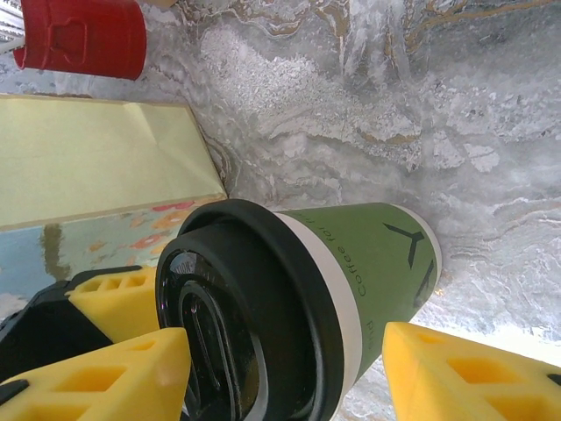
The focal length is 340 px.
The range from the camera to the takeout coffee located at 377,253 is 134 mm.
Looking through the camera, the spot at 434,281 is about 177 mm away.
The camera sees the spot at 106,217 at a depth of 247 mm.
